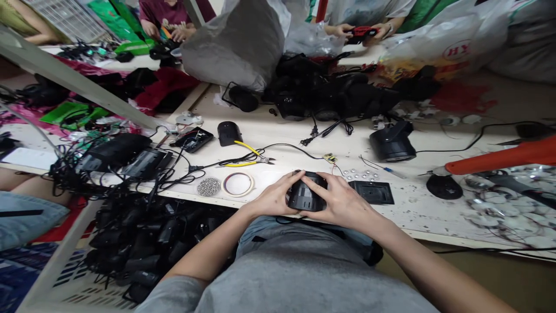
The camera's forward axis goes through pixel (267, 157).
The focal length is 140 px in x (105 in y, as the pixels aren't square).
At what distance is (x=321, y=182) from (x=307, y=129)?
0.843 ft

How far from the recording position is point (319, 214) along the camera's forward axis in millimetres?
271

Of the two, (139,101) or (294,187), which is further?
(139,101)

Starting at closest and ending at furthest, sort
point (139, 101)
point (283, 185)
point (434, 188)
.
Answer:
point (283, 185), point (434, 188), point (139, 101)

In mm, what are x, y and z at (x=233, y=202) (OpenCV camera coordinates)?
(-93, 162, 365)

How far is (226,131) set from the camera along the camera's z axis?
43.5 centimetres

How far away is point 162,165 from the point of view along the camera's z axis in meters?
0.408

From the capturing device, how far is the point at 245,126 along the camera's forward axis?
48.8 centimetres

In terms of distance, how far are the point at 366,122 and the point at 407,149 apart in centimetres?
18.0

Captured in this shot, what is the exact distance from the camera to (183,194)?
38.2 centimetres

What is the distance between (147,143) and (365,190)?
641mm

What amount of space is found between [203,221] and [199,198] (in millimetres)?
496

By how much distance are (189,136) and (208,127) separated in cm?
8.7

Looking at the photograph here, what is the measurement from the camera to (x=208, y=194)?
376 mm

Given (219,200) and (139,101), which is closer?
(219,200)

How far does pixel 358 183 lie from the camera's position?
0.332 m

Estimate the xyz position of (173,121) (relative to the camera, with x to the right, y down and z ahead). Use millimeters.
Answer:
(-354, -178, 502)

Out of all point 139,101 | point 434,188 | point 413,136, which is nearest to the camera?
point 434,188

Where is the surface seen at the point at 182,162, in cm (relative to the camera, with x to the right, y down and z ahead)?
(-28.1, 1.9, 43.9)

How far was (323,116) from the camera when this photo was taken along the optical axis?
0.437 m

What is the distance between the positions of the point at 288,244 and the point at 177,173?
1.274 feet

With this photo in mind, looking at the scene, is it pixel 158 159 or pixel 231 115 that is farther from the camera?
pixel 231 115

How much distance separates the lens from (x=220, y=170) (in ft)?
1.338
